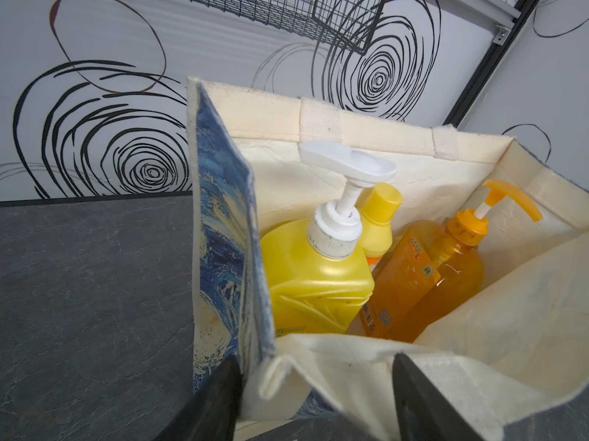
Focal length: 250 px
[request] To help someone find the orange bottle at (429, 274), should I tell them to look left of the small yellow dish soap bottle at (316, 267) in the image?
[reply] no
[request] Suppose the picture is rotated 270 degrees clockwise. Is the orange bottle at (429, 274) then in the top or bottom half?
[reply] top
